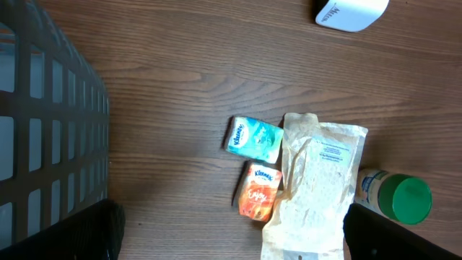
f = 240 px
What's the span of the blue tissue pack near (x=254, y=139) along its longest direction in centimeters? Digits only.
7.5
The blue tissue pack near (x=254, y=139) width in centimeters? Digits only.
5.3
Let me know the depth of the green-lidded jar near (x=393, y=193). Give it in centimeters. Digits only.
31.2
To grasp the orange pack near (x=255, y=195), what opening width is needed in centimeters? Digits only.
5.4
